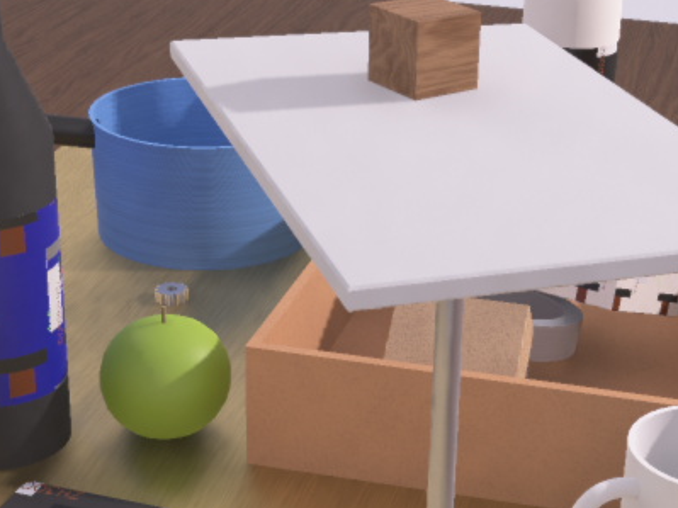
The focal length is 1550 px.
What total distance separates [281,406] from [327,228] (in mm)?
407

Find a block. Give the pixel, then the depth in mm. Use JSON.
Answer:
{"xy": [423, 46], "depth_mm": 597}

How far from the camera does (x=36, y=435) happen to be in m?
0.89

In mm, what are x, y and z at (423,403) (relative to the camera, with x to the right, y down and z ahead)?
(47, 82, 853)

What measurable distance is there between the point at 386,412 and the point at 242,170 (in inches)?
12.32

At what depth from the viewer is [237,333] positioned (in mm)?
1053

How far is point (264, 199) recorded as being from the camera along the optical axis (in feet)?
3.74

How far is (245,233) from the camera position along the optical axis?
1.14 meters

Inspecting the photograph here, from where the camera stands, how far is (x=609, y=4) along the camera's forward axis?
1163 millimetres

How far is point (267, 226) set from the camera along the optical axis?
1.15 metres

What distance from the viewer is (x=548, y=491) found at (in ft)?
2.80

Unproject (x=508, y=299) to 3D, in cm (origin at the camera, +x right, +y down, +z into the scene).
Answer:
(11.6, 3.1, 105.9)

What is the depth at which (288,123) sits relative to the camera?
1.889 feet
